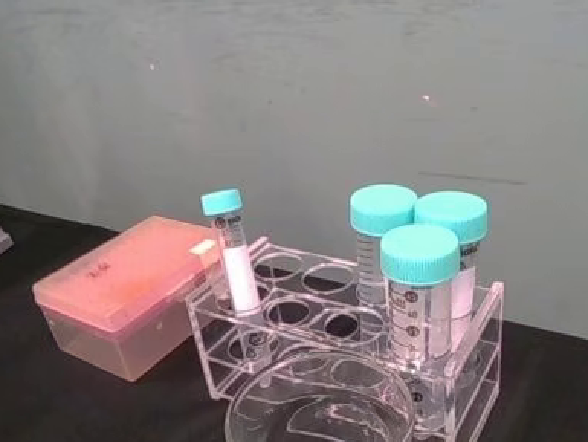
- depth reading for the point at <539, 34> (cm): 55.8
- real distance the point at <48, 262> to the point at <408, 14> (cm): 42.3
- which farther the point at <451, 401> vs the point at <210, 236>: point at <210, 236>
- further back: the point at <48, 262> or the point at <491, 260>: point at <491, 260>
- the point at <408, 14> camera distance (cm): 61.7
